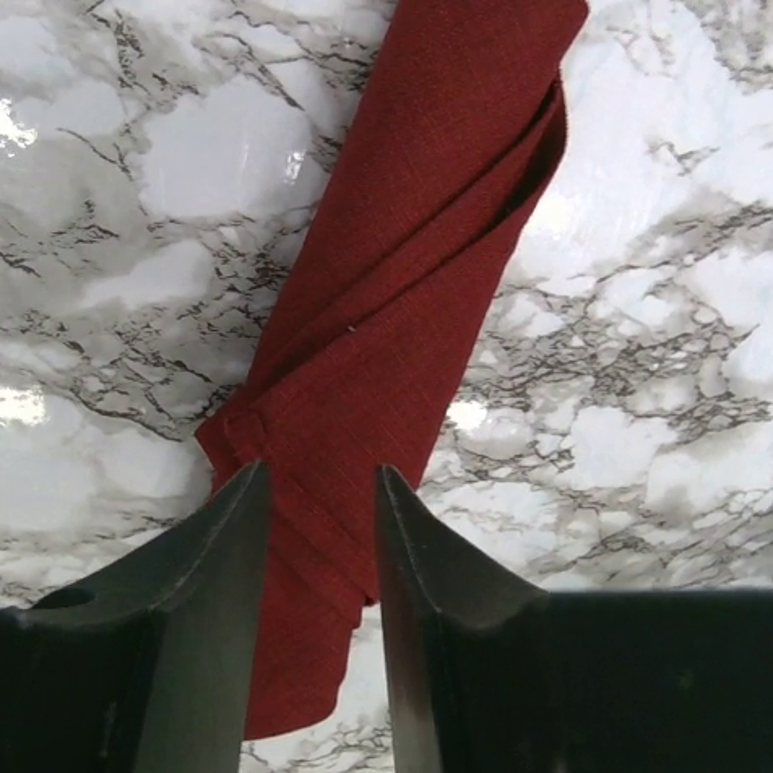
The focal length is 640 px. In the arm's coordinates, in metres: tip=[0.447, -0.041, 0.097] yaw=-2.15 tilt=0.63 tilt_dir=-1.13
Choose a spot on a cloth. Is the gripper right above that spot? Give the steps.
Cloth: pixel (449, 158)
Where the gripper would land: (270, 412)
Error right in the picture ≈ 0.055 m
Error up in the picture ≈ 0.071 m
Picture right, in the arm's axes = (cos(yaw), sin(yaw)) = (cos(-2.15), sin(-2.15)) = (-0.547, -0.837)
Picture up, in the arm's axes = (-sin(yaw), cos(yaw)) = (0.837, -0.547)
Move = error right * picture right + error up * picture up = 0.055 * (-0.547, -0.837) + 0.071 * (0.837, -0.547) = (0.029, -0.085) m
New position = tip + move = (0.447, -0.041) + (0.029, -0.085) = (0.476, -0.126) m
Distance to move = sqrt(0.029^2 + (-0.085)^2) = 0.090 m
Lined up (within 0.02 m)? 0.090 >= 0.02, so no
